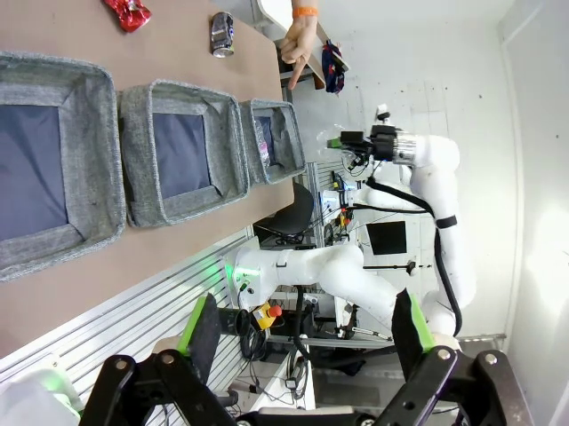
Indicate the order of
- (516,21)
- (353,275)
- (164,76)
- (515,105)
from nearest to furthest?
(164,76) → (353,275) → (516,21) → (515,105)

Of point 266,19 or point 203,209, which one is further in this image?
point 266,19

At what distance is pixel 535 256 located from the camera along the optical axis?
8.365 feet

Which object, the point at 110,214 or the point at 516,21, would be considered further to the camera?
the point at 516,21

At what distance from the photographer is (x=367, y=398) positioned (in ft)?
9.884

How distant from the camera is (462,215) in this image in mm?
3233

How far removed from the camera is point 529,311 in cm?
268.4

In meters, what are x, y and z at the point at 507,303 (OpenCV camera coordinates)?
(2.685, 1.056, 3.234)

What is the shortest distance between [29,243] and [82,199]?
9.9cm

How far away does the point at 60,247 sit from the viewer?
0.338 m

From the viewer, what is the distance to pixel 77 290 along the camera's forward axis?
36.9 centimetres

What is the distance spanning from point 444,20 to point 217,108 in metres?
3.344

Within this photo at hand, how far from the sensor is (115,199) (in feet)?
1.187

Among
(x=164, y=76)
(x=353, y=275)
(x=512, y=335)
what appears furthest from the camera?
(x=512, y=335)

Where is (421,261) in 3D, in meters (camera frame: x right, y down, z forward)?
(1.506, 0.499, 3.425)

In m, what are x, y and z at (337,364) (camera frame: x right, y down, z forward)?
(0.563, 1.708, 3.454)

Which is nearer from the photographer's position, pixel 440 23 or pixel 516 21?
pixel 516 21

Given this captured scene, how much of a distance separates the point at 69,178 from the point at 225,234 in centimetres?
41.7

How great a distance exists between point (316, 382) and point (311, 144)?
9.330 ft

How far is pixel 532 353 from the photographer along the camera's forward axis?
8.184ft

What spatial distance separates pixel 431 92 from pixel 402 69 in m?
0.404

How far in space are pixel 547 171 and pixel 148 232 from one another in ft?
10.055

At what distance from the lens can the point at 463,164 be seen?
122.43 inches
